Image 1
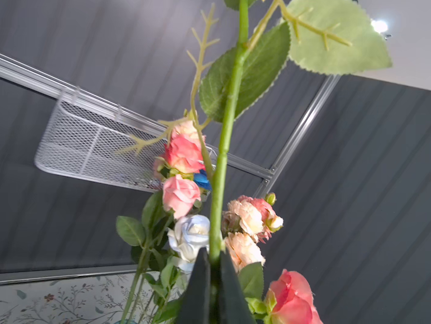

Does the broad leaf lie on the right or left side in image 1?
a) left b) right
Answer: b
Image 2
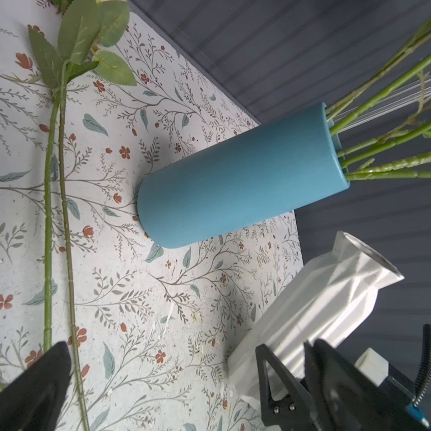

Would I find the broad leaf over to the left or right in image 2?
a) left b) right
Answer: a
